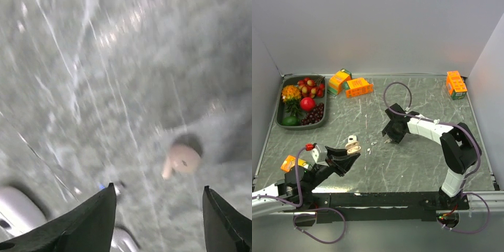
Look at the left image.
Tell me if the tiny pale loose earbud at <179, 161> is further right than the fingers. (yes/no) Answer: yes
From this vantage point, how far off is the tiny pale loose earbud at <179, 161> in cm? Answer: 17.2 centimeters
